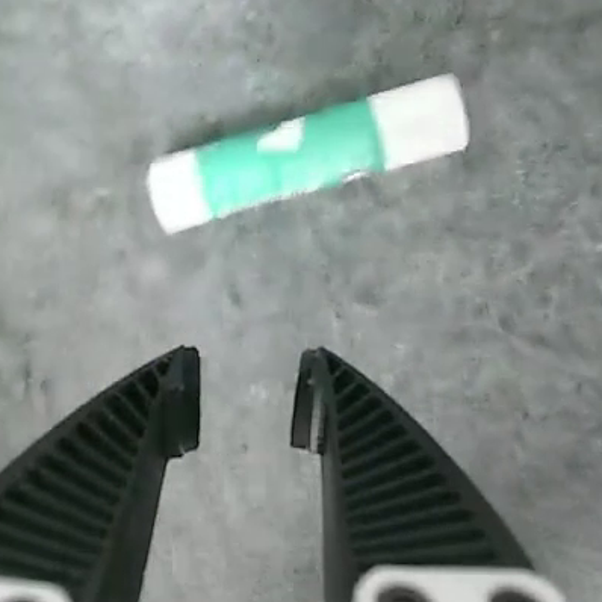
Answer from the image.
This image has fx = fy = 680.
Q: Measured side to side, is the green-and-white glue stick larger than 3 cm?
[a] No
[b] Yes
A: [a] No
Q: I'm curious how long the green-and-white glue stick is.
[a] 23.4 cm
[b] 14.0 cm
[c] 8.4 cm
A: [c] 8.4 cm
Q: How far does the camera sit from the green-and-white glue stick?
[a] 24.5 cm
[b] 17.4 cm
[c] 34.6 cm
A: [b] 17.4 cm
